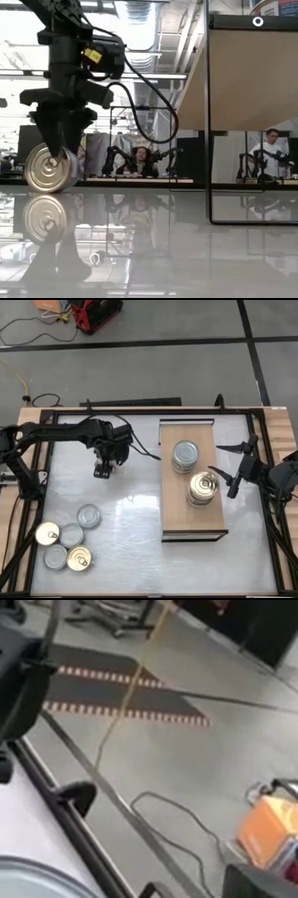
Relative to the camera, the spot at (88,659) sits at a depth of 4.45 m.
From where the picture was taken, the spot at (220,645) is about 6.74 m away.
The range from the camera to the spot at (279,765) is 4.17 m.
